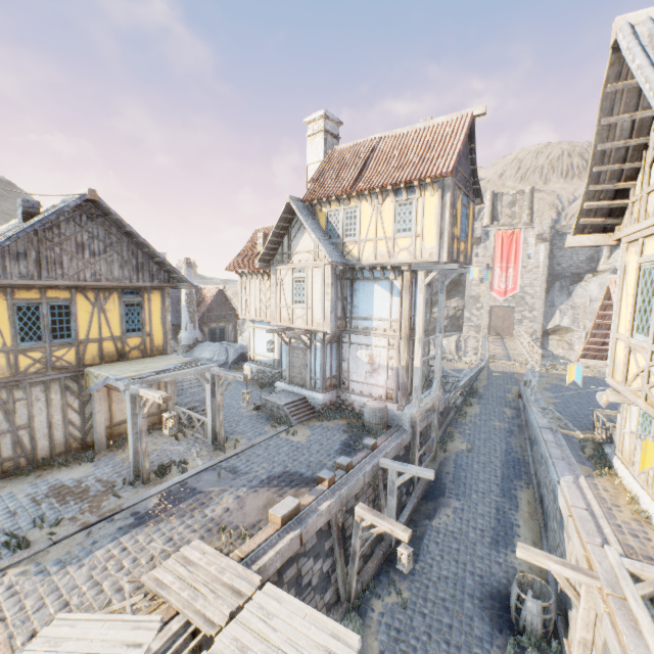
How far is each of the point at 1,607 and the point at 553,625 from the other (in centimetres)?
1254

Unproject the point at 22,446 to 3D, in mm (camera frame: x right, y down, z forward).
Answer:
(-9558, 3743, 10281)

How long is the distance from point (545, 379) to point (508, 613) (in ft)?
54.9

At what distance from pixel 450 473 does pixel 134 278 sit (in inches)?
625

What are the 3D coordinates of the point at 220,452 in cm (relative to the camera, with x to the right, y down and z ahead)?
(-384, 450, 1177)

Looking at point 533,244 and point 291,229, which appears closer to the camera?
point 291,229

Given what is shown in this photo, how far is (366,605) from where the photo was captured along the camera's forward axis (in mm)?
9578

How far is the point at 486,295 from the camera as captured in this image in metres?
43.2

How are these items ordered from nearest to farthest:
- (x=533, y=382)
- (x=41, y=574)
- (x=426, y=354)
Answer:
(x=41, y=574)
(x=426, y=354)
(x=533, y=382)

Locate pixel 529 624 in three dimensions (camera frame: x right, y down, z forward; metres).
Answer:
(5.36, 7.86, 8.63)

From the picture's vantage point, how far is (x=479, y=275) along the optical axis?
43219 mm

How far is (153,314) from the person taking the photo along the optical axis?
13.3 meters

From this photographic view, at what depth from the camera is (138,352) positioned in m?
12.9

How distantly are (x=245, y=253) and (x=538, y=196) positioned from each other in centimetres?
8422

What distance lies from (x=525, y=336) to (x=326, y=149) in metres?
28.9

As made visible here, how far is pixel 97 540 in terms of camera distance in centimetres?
764

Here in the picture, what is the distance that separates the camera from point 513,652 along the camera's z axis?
27.5 feet

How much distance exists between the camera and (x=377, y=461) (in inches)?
442

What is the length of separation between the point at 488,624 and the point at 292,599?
6.86 metres

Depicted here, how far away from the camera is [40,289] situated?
10.3 meters

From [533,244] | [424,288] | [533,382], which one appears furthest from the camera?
[533,244]

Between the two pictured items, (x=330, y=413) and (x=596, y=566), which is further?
(x=330, y=413)
